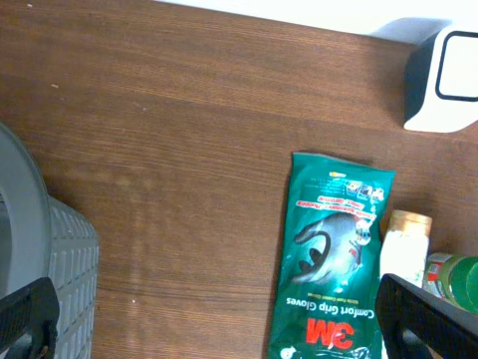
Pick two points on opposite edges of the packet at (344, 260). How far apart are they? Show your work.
Real span ≈ 12.7 cm
Opposite edges: (283, 255), (379, 264)
Apparent span = √((379 − 283)² + (264 − 255)²) = 96 px
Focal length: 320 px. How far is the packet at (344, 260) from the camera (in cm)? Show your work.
Distance = focal length × real span ÷ apparent span = 320 × 12.7 ÷ 96 = 42.3 cm
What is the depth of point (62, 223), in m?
0.24
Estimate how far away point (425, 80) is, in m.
0.42
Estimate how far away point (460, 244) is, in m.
0.46
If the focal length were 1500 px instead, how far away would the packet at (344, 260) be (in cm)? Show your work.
Distance = focal length × real span ÷ apparent span = 1500 × 12.7 ÷ 96 = 198.4 cm
